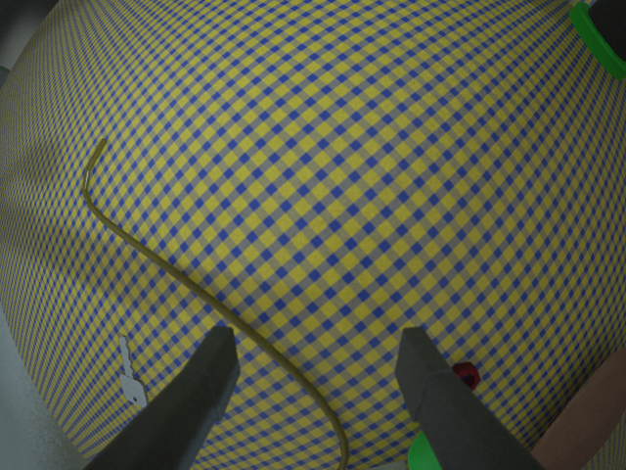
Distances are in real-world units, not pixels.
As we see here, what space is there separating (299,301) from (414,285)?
53 mm

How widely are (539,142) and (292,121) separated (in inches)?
5.58

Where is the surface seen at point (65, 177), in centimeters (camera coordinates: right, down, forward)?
(-20.1, -4.6, 13.6)

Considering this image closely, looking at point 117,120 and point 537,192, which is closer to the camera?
point 537,192

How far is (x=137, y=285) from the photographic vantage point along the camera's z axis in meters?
0.125

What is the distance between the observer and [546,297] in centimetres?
10.1

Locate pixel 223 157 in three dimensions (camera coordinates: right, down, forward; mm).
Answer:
(-45, -39, 120)

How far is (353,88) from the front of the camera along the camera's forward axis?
0.114 meters

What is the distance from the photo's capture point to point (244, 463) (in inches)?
4.65

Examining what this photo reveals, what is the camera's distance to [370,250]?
11.2 centimetres

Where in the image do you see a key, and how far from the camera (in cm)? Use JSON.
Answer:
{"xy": [128, 379], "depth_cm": 12.4}

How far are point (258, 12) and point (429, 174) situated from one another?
0.146 m

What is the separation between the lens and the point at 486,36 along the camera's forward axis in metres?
0.105

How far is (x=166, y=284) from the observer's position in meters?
0.123

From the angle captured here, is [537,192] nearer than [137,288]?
Yes

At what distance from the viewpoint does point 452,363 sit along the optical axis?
10.7 centimetres

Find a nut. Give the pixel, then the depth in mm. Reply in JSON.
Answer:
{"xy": [465, 369], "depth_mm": 99}

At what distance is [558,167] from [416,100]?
0.326 ft

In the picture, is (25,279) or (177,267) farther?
(25,279)
